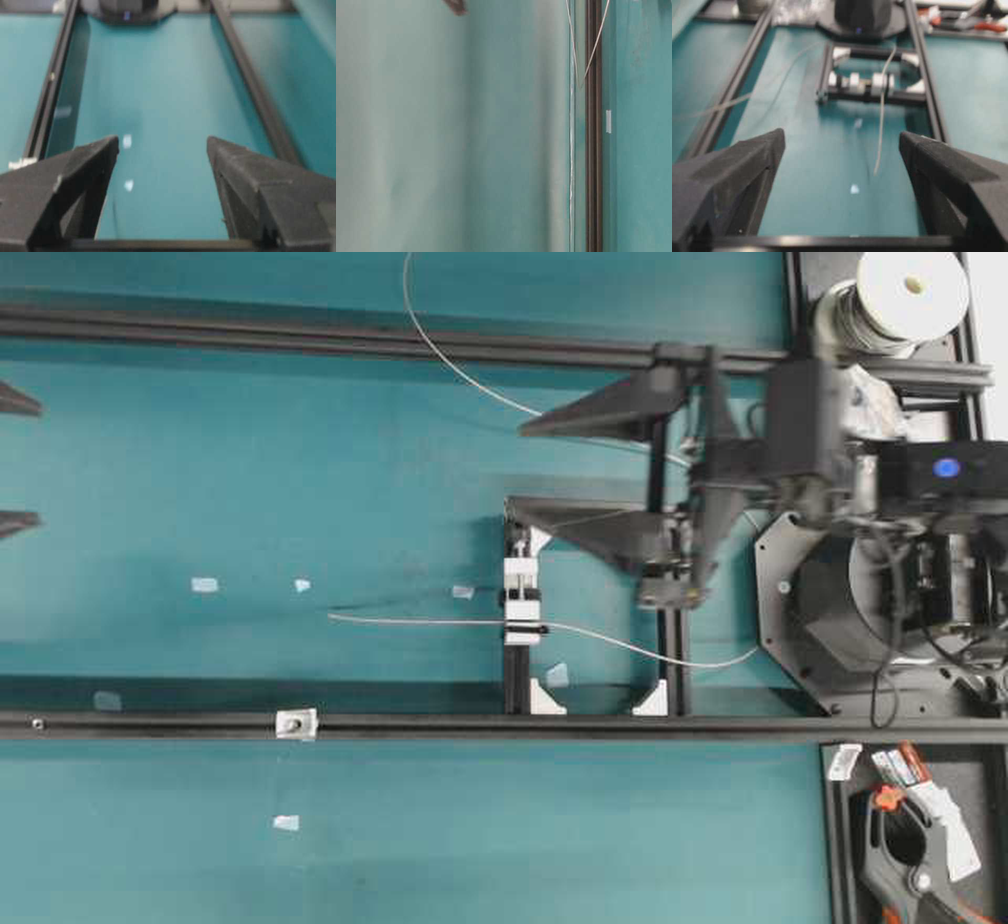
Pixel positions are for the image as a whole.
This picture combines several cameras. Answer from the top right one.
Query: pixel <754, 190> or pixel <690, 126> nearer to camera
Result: pixel <754, 190>
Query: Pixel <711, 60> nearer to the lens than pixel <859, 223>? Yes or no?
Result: no
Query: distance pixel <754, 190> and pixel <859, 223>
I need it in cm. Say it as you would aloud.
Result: twenty-six centimetres
